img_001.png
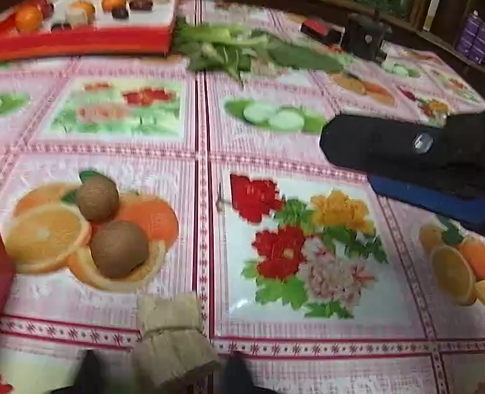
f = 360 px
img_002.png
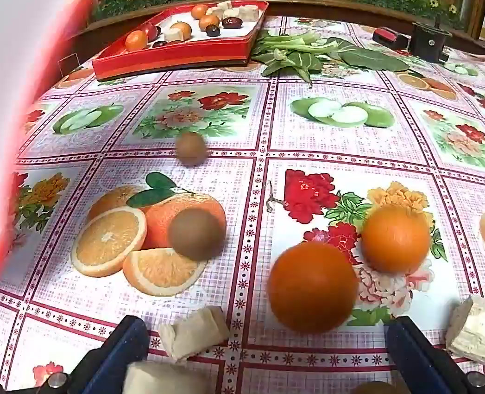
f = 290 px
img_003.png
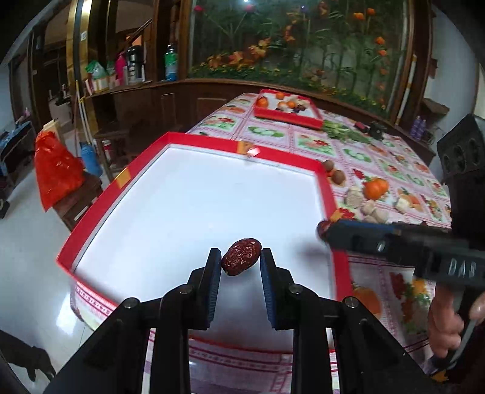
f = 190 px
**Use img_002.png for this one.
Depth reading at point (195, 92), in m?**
Point (195, 92) sits 0.258 metres from the camera.

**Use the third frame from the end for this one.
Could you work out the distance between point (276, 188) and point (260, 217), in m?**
The straight-line distance between point (276, 188) and point (260, 217) is 0.029 metres.

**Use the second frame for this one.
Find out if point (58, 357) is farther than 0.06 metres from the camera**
yes

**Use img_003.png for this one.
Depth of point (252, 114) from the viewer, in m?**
Point (252, 114) is at a depth of 0.500 metres.

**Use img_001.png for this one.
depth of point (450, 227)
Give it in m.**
Along the camera's viewing axis, point (450, 227) is 0.236 metres out.

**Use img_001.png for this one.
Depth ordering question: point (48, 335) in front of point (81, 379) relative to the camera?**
no

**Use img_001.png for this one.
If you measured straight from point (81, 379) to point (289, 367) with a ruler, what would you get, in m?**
The direct distance between point (81, 379) and point (289, 367) works out to 0.084 metres.

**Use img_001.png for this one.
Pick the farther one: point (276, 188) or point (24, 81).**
Between point (24, 81) and point (276, 188), the one that lies farther from the camera is point (24, 81).

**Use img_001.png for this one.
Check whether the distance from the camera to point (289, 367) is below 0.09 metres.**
no

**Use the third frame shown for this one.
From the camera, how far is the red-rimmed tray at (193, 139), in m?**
The red-rimmed tray at (193, 139) is at a depth of 0.290 metres.

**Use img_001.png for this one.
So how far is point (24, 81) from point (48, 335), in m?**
The distance separating point (24, 81) and point (48, 335) is roughly 0.251 metres.

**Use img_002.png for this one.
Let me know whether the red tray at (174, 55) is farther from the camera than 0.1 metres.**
yes

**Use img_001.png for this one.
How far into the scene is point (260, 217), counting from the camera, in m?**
Point (260, 217) lies at roughly 0.193 metres from the camera.

